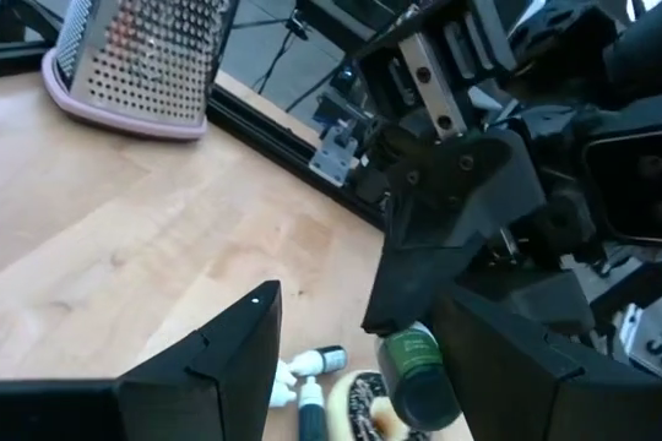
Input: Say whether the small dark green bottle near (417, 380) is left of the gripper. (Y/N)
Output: N
